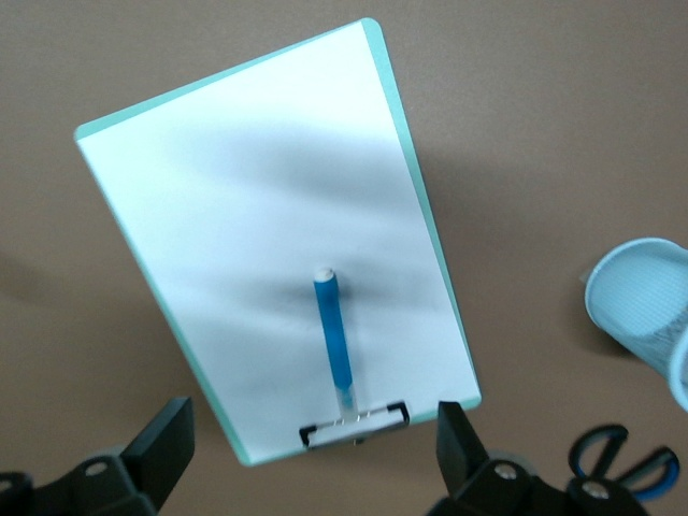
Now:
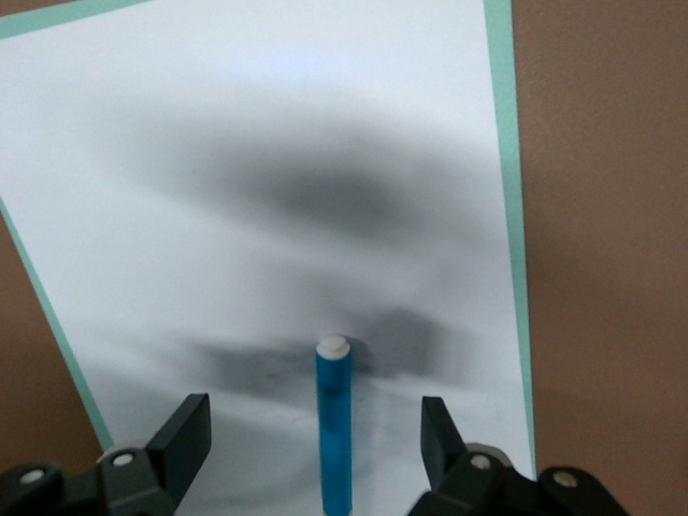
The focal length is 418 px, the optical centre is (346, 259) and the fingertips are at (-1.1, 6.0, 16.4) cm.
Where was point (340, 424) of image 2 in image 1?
[335, 323]
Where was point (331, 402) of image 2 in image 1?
[328, 311]
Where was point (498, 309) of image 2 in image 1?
[419, 239]
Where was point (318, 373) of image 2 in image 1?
[317, 293]
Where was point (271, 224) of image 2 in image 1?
[277, 202]
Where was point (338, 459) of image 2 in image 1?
[337, 347]
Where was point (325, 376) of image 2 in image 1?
[321, 293]
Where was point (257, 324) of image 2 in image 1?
[277, 267]
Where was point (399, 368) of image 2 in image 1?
[367, 284]
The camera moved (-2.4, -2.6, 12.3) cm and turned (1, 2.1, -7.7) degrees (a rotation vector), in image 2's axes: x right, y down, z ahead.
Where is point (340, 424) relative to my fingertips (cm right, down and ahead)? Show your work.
Same point in image 1: (335, 323)
Lens distortion: small
Corrected for the turn = (335, 323) rotated by (-1, -2.1, 7.7) degrees = (311, 328)
Parallax in y = 328 - 424 = -96 px
Pixels from centre = 328 - 259 = 69 px
Depth = (focal length × move down - pixels from centre × move ahead) / parallax = (418 × (-2.6) - 69 × 12.3) / (-96) = (-1086.8 - 848.7) / (-96) = -1935.5 / (-96) = 20.2 cm
Right of the camera = (x - centre x) × depth / focal length = (340 - 346) × 20.2 / 418 = -0.3 cm
Down from the camera = (y - centre y) × depth / focal length = (424 - 259) × 20.2 / 418 = 8.0 cm
From the fingertips = (right, down, depth) - fingertips = (-0.3, 8.0, 20.2) - (-1.1, 6.0, 16.4) = (0.8, 2.0, 3.8) cm
Between the fingers? no
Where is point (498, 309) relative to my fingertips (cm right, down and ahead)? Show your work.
Same point in image 1: (419, 239)
Lens distortion: small
Corrected for the turn = (419, 239) rotated by (-1, -2.1, 7.7) degrees = (405, 255)
Parallax in x = 405 - 498 = -93 px
Pixels from centre = 405 - 346 = 59 px
Depth = (focal length × move right - pixels from centre × move ahead) / parallax = (418 × (-2.4) - 59 × 12.3) / (-93) = (-1003.2 - 725.7) / (-93) = -1728.9 / (-93) = 18.6 cm
Right of the camera = (x - centre x) × depth / focal length = (498 - 346) × 18.6 / 418 = 6.8 cm
Down from the camera = (y - centre y) × depth / focal length = (309 - 259) × 18.6 / 418 = 2.2 cm
From the fingertips = (right, down, depth) - fingertips = (6.8, 2.2, 18.6) - (-1.1, 6.0, 16.4) = (7.9, -3.8, 2.2) cm
Between the fingers? no
